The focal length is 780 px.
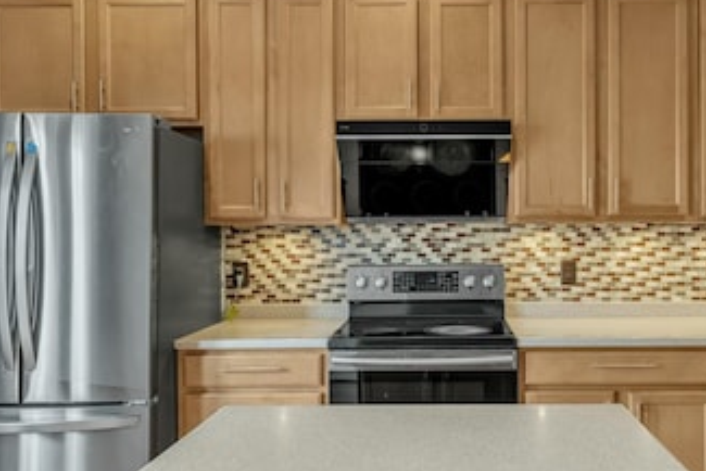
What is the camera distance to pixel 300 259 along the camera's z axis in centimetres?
386

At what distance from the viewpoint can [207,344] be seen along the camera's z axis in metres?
3.26

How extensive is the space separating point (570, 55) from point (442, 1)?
63 centimetres

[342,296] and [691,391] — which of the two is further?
[342,296]

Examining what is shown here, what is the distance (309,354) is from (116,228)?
91cm

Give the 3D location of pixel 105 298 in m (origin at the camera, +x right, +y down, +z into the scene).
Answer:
(-0.92, 0.24, 3.06)

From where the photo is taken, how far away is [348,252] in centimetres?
384

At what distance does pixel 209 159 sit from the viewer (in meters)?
3.58

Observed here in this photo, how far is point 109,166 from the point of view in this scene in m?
3.06

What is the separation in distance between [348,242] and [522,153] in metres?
0.96

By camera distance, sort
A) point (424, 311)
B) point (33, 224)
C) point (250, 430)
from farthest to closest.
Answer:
1. point (424, 311)
2. point (33, 224)
3. point (250, 430)

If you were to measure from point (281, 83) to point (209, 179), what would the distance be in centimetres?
54

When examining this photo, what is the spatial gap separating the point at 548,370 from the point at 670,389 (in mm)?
512

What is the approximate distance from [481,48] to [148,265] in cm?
170

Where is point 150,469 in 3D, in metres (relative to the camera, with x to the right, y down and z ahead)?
(-0.36, 0.43, 1.48)

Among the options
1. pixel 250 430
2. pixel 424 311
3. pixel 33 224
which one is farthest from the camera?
pixel 424 311

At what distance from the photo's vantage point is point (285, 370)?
3278 millimetres

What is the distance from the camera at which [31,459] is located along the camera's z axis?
307 cm

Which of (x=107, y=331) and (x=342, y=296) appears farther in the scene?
(x=342, y=296)

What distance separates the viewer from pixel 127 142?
3.07m

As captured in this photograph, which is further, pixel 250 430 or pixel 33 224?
pixel 33 224

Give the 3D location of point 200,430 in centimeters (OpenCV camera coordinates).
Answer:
(-32, 42, 174)

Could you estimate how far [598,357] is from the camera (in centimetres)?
313
